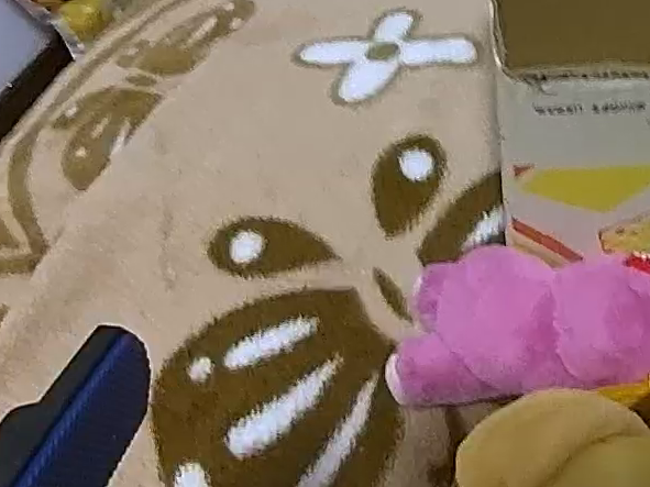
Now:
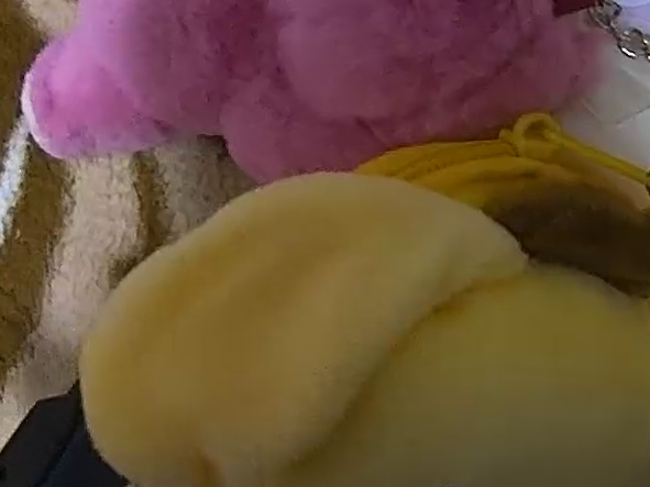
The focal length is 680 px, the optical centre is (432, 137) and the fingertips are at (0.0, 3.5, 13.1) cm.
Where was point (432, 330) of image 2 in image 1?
[596, 446]
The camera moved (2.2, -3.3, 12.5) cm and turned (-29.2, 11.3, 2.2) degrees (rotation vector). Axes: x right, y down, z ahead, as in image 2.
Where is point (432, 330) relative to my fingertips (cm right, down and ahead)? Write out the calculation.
In image 1: (596, 446)
Lens distortion: too large to triangulate
Estimated depth ≈ 7.9 cm
Right of the camera = (x - centre x) · depth / focal length = (432 - 432) · 7.9 / 680 = 0.0 cm
Down from the camera = (y - centre y) · depth / focal length = (330 - 137) · 7.9 / 680 = 2.2 cm
Offset = (right, down, depth) - fingertips = (0.0, 2.2, 7.9) - (0.0, 3.5, 13.1) = (0.0, -1.3, -5.2) cm
Between the fingers? no
